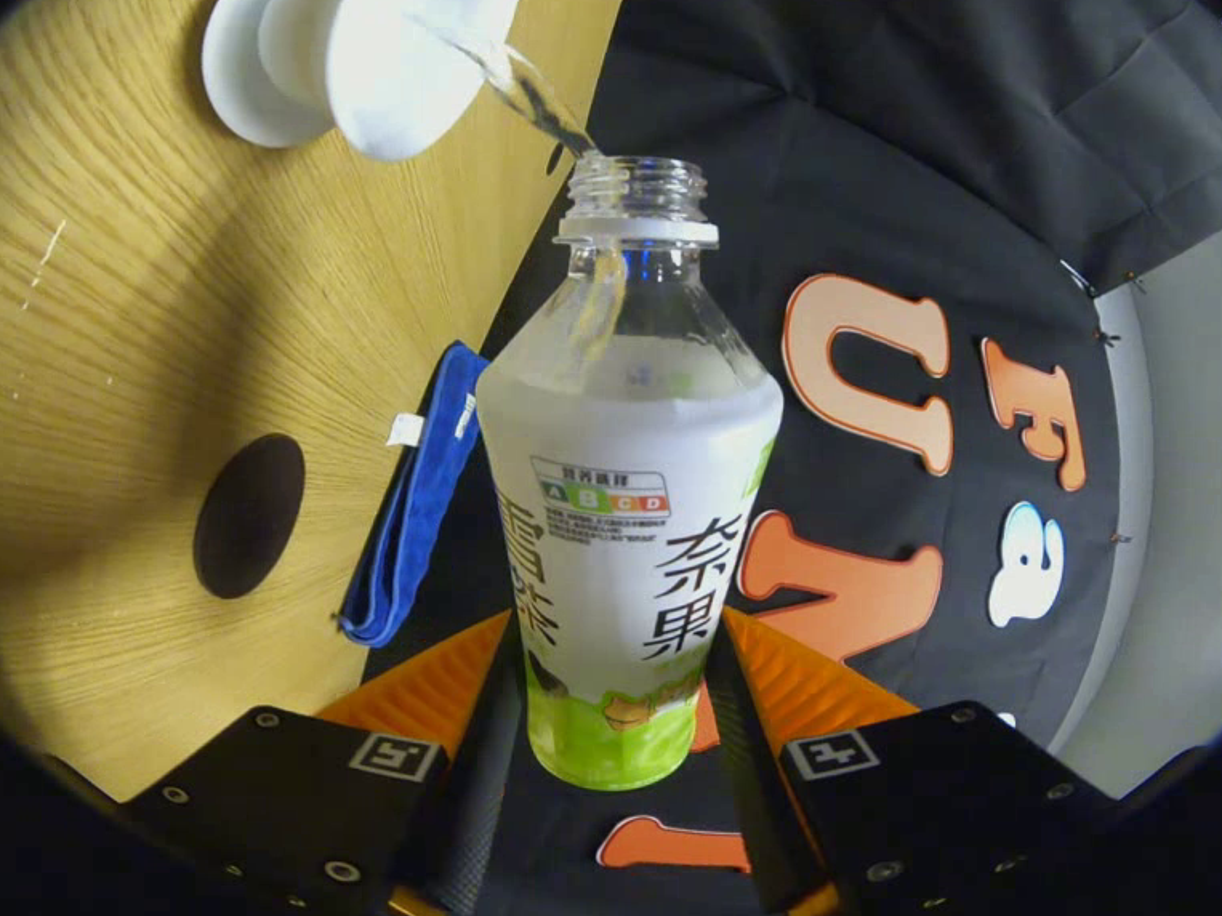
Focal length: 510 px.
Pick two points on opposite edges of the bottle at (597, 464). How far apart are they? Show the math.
Real size ≈ 4.9 cm
Opposite edges: (483, 432), (751, 507)
Apparent size = √((751 - 483)² + (507 - 432)²) = 278 px
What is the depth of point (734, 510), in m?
0.085
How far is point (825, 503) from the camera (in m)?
0.532
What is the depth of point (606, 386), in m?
0.076
